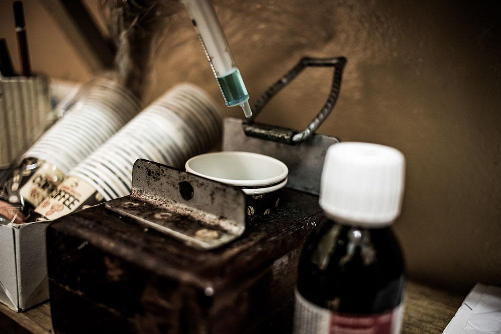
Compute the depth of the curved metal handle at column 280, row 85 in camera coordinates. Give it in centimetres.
45.4

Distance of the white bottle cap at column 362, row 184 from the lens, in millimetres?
312

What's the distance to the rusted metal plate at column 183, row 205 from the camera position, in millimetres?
381

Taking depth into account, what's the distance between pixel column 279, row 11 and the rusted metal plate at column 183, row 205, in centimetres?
18.4

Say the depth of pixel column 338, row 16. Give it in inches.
18.5

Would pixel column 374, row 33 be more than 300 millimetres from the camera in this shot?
yep

